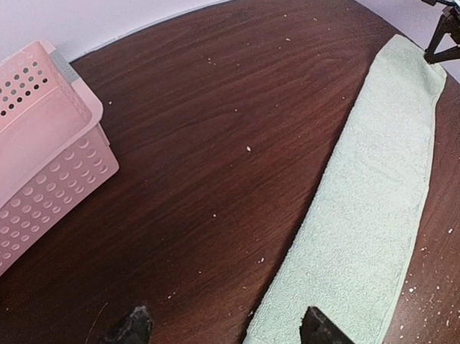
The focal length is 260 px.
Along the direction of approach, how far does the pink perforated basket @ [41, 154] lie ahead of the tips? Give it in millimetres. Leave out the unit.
182
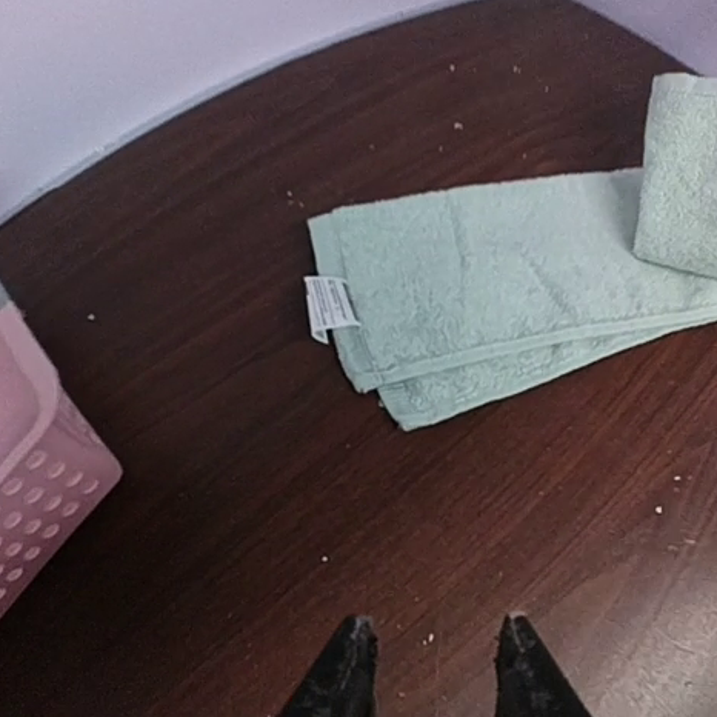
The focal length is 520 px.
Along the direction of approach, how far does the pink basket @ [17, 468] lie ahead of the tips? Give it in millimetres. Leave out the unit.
52
